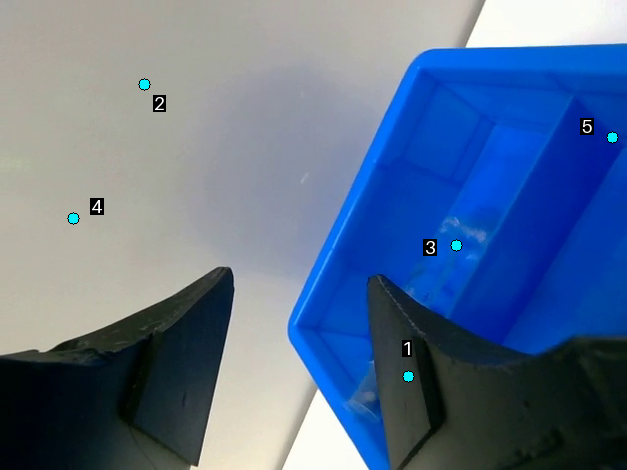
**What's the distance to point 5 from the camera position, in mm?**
Point 5 lies at roughly 186 millimetres from the camera.

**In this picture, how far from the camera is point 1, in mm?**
The distance from the camera to point 1 comes out to 85 millimetres.

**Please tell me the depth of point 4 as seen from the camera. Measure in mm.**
The estimated depth of point 4 from the camera is 213 millimetres.

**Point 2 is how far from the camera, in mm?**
From the viewpoint of this photo, point 2 is 210 millimetres away.

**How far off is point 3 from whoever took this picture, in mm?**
Point 3 is at a depth of 259 millimetres.

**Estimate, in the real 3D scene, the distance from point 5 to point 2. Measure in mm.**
Between point 5 and point 2, the distance is 243 millimetres.

